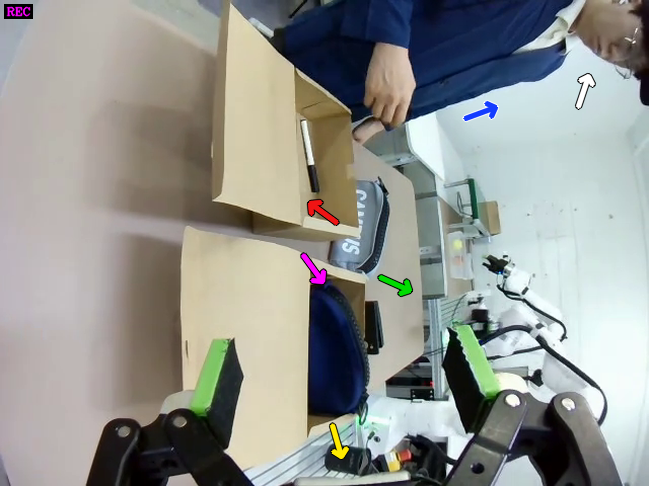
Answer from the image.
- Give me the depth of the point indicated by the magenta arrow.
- about 601 millimeters
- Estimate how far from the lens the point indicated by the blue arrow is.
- about 2677 millimeters
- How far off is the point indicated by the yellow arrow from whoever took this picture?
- about 858 millimeters
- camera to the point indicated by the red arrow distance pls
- about 662 millimeters
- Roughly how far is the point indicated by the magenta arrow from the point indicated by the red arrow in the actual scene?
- about 150 millimeters
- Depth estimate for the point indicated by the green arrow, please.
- about 1084 millimeters
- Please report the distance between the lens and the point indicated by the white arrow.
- about 1968 millimeters
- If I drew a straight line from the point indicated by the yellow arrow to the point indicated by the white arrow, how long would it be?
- about 2825 millimeters
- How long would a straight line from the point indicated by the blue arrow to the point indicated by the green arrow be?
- about 2359 millimeters
